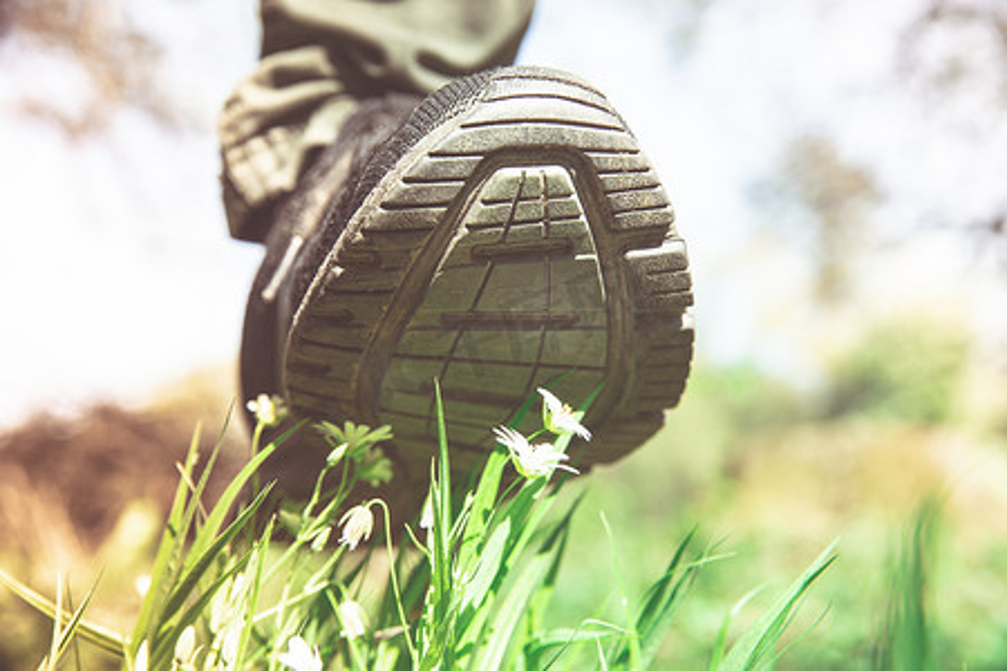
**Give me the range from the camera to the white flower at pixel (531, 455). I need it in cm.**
26.1

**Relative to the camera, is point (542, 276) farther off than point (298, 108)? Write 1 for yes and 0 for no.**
0

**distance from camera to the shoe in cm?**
27.9

